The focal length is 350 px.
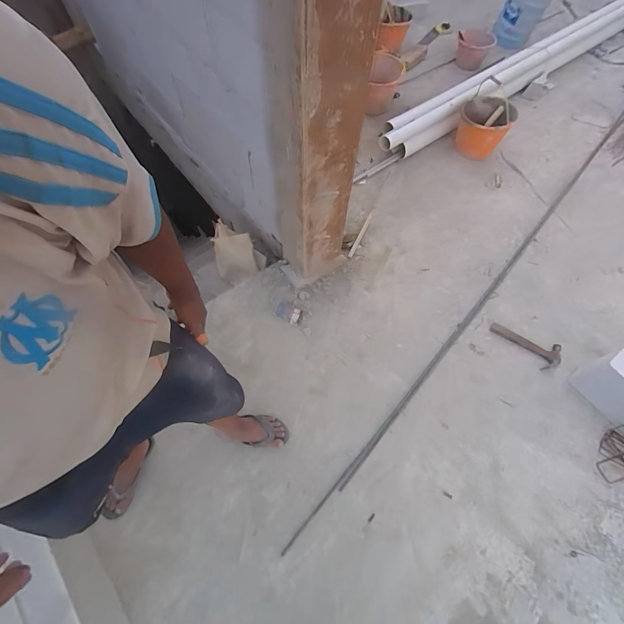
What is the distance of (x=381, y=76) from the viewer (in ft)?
7.477

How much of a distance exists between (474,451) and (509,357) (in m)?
0.443

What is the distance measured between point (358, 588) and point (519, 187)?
2.147 m

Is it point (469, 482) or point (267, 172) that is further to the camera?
point (267, 172)

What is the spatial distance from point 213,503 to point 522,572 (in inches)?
39.93

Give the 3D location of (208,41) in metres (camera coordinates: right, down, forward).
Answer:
(-0.362, -0.944, 1.215)

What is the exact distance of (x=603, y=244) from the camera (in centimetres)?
186.8

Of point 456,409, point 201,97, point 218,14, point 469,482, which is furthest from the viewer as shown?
point 201,97

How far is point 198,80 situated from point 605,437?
2.174m

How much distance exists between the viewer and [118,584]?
1.027 meters

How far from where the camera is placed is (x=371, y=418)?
130.0 cm

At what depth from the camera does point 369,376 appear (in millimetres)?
1406

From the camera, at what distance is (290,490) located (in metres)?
1.187

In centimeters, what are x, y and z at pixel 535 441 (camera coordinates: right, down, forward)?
(83.7, 48.6, 130.7)

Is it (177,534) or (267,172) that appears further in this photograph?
(267,172)

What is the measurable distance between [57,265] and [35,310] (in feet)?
0.100

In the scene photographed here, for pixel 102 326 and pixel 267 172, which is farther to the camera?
pixel 267 172

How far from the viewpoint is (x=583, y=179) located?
2.078 m

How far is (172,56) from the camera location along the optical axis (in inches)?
61.81

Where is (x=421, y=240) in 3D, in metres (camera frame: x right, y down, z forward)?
(0.566, -0.368, 1.798)

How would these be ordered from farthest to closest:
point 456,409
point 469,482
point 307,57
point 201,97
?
point 201,97
point 456,409
point 469,482
point 307,57

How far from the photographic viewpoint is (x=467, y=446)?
1.275 meters

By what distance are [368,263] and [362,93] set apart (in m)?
0.837
